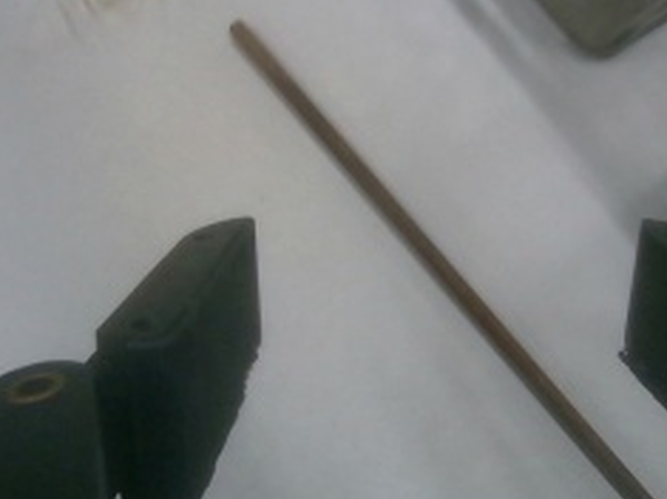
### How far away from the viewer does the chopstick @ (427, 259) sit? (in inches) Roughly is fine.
approximately 7 inches

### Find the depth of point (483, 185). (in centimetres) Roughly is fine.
approximately 19 centimetres

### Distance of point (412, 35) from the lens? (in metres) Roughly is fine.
approximately 0.21 metres

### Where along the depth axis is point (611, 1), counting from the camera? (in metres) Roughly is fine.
approximately 0.17 metres

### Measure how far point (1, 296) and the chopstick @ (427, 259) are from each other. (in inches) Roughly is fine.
approximately 5 inches

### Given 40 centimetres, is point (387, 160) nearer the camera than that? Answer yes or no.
yes

